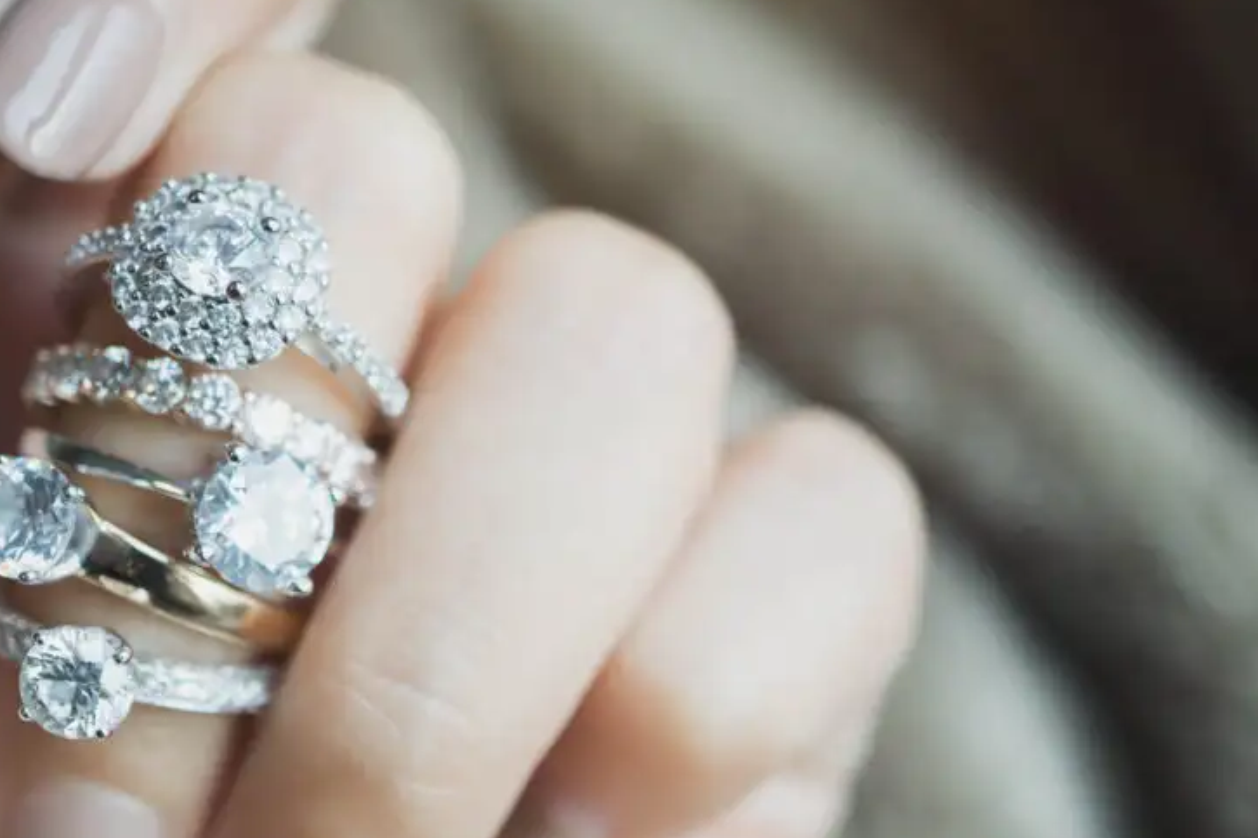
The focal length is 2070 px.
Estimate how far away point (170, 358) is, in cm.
11.0
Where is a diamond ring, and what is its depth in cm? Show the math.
Location: (203, 410)
Opposite edges: (37, 356), (377, 462)
Apparent span = √((377 − 37)² + (462 − 356)²) = 356 px
Actual span ≈ 1.9 cm
Distance = focal length × actual span / apparent span = 2070 × 1.9 / 356 = 11.0 cm
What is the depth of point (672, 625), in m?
0.12
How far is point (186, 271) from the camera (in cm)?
10.8
